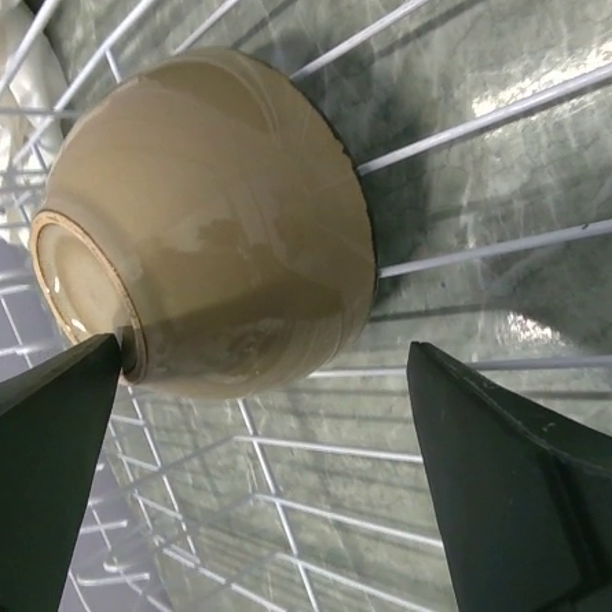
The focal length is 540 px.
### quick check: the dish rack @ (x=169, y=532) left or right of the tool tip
Left for the dish rack @ (x=169, y=532).

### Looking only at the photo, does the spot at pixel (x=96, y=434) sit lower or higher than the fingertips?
The spot at pixel (x=96, y=434) is lower in the photo.

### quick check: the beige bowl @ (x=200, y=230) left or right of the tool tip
Left for the beige bowl @ (x=200, y=230).

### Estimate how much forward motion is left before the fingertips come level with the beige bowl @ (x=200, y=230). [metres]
0.011 metres ahead.

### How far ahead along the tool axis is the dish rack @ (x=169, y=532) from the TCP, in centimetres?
Roughly 3.6 centimetres ahead of the tips.

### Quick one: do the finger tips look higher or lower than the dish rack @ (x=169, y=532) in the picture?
The finger tips are higher in the picture.

